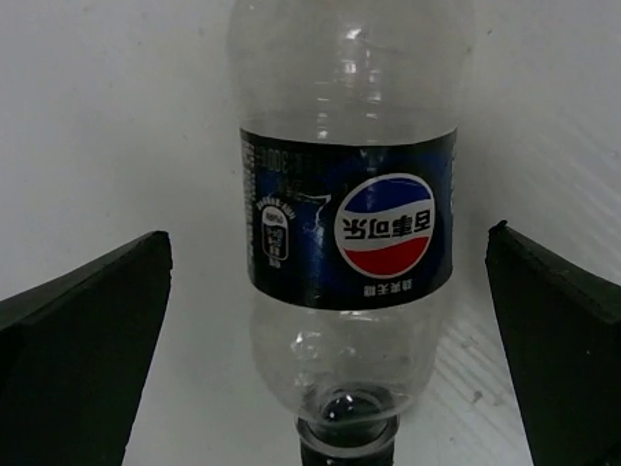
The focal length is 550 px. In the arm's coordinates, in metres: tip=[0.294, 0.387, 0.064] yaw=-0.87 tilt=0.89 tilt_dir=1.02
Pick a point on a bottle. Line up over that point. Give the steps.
Bottle: pixel (349, 41)
Where the gripper would land: (328, 240)
Offset right in the picture ≈ 0.013 m
Offset up in the picture ≈ 0.050 m
Picture right, in the arm's axes = (cos(yaw), sin(yaw)) = (cos(-0.87), sin(-0.87)) = (0.645, -0.764)
Picture up, in the arm's axes = (-sin(yaw), cos(yaw)) = (0.764, 0.645)
Move = offset right · picture right + offset up · picture up = 0.013 · (0.645, -0.764) + 0.050 · (0.764, 0.645) = (0.047, 0.022) m
Goal = tip + move = (0.294, 0.387) + (0.047, 0.022) = (0.341, 0.409) m
Distance to move = √(0.047² + 0.022²) = 0.052 m
Already lined up (within 0.02 m)? 0.052 ≥ 0.02, so no
